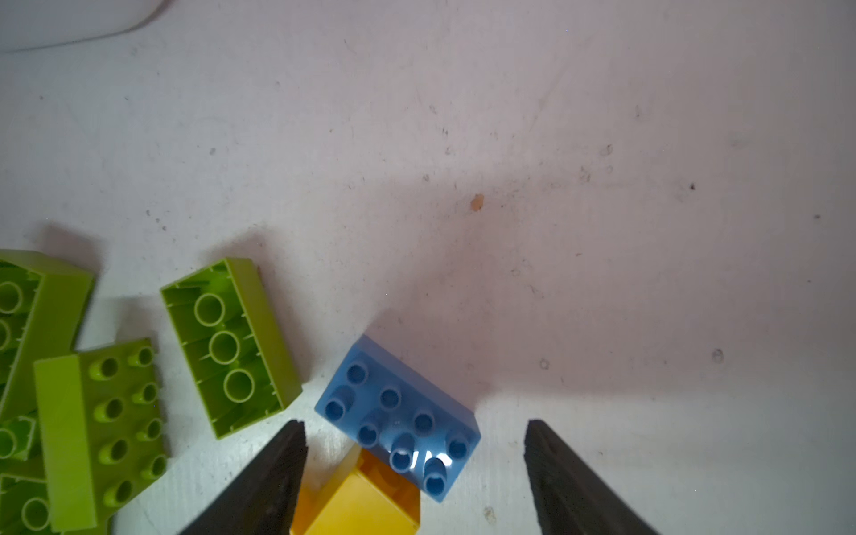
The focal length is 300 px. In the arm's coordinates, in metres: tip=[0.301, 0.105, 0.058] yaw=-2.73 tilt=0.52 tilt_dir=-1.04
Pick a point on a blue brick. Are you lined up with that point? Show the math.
Blue brick: pixel (400, 420)
Where the gripper would land: (412, 399)
Offset right in the picture ~ -0.006 m
Offset up in the picture ~ -0.008 m
Picture right, in the arm's axes = (cos(yaw), sin(yaw)) = (cos(-2.73), sin(-2.73)) = (-0.916, -0.400)
Picture up, in the arm's axes = (-sin(yaw), cos(yaw)) = (0.400, -0.916)
Move = offset right * picture right + offset up * picture up = -0.006 * (-0.916, -0.400) + (-0.008) * (0.400, -0.916) = (0.002, 0.010) m
Goal = tip + move = (0.301, 0.105) + (0.002, 0.010) = (0.303, 0.115) m
Length of the move = sqrt(0.002**2 + 0.010**2) = 0.010 m
Lined up (within 0.02 m)? 0.010 < 0.02, so yes
